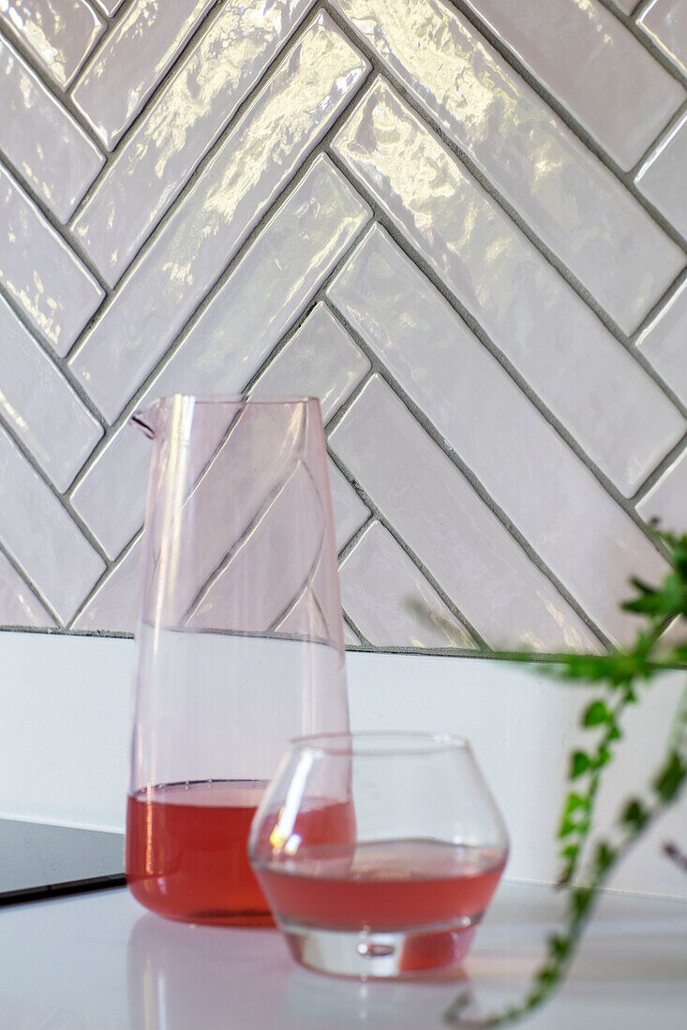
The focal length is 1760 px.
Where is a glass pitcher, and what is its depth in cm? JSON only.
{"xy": [229, 641], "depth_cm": 78.1}
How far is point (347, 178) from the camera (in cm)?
94.7
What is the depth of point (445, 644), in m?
0.90
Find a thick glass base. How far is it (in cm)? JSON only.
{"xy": [379, 949], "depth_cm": 66.4}
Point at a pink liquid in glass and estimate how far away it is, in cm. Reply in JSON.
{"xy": [381, 886], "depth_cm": 65.7}
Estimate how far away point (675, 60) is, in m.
0.86
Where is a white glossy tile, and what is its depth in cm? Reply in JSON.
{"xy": [495, 431], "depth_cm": 89.6}
